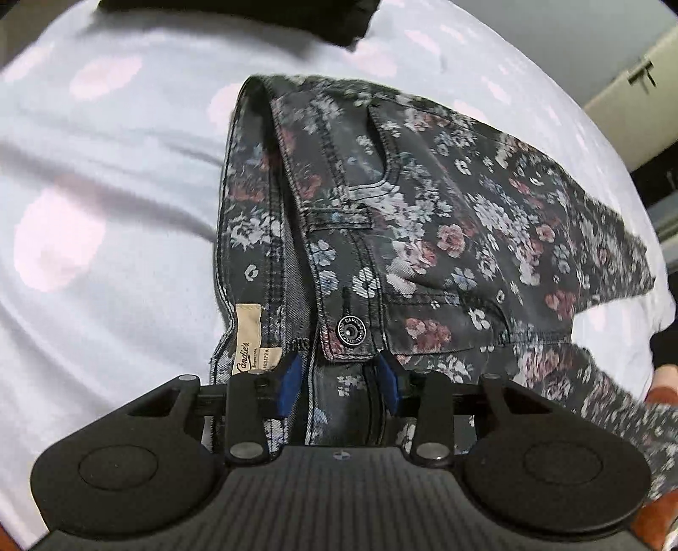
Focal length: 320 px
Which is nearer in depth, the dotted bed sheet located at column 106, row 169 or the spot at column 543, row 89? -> Pretty sure it's the dotted bed sheet located at column 106, row 169.
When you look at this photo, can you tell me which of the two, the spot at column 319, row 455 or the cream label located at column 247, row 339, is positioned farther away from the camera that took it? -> The cream label located at column 247, row 339 is deeper.
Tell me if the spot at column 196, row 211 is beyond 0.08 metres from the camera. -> Yes
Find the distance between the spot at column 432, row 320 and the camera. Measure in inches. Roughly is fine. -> Around 6 inches.
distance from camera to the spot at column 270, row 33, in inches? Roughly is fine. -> 9 inches or so.
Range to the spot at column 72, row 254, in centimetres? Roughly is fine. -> The camera is 12 centimetres from the spot at column 72, row 254.
